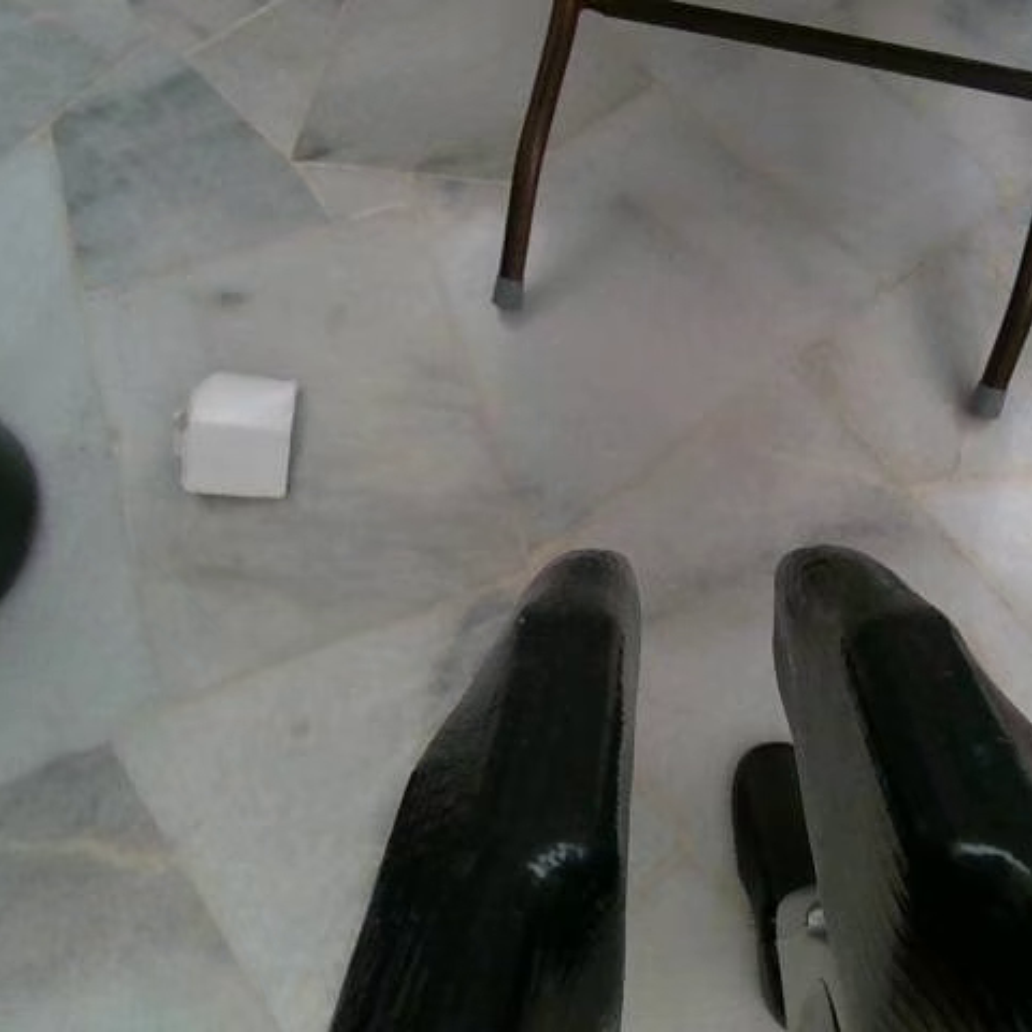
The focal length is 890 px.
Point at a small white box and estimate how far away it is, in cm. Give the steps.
Position in the image: (237, 431)
Edge pixels: (229, 496), (243, 374)
Span in pixels = √((243 - 229)² + (496 - 374)²) = 123 px
Real span ≈ 10.7 cm
Depth = focal length × real span / span in pixels = 890 × 10.7 / 123 = 77.4 cm
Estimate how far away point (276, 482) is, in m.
0.727
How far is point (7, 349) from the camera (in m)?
0.791
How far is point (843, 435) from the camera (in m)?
0.724
